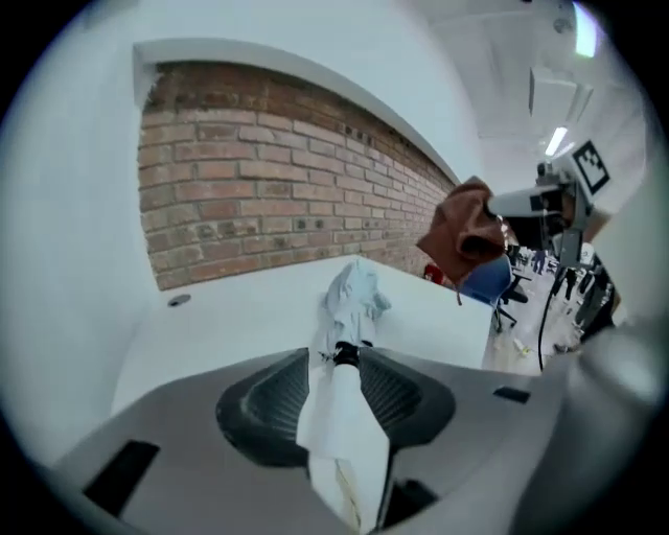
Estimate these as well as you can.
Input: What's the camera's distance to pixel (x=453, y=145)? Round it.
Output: 102 centimetres
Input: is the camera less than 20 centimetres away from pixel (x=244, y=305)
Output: no
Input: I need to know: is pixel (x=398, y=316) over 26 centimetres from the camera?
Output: yes
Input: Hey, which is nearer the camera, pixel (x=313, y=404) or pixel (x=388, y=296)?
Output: pixel (x=313, y=404)
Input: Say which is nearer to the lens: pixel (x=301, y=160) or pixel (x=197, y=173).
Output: pixel (x=197, y=173)
